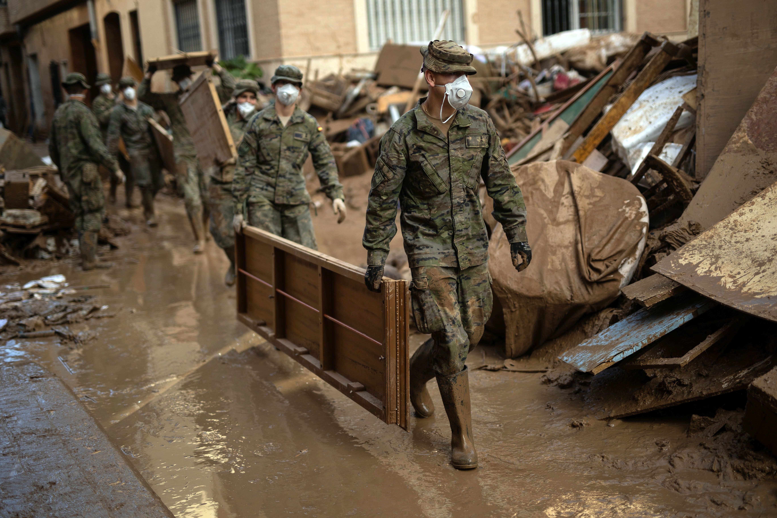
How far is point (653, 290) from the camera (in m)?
3.627
